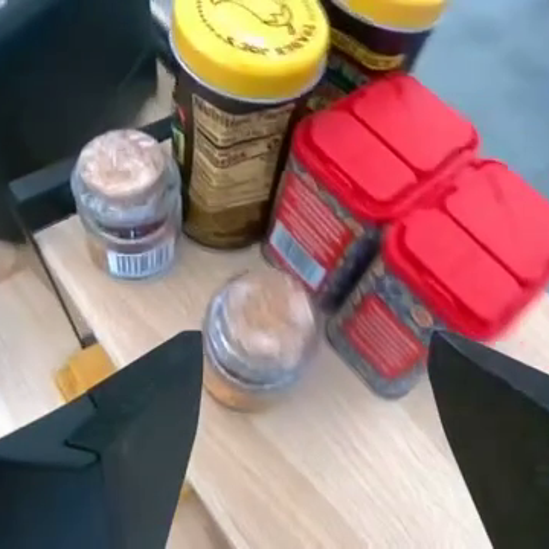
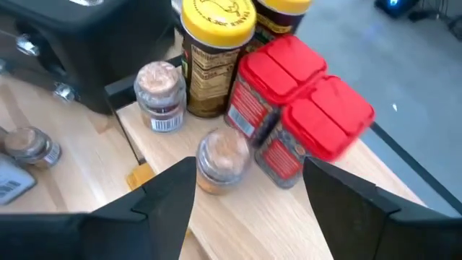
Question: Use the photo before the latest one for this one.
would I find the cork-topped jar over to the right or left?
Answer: left

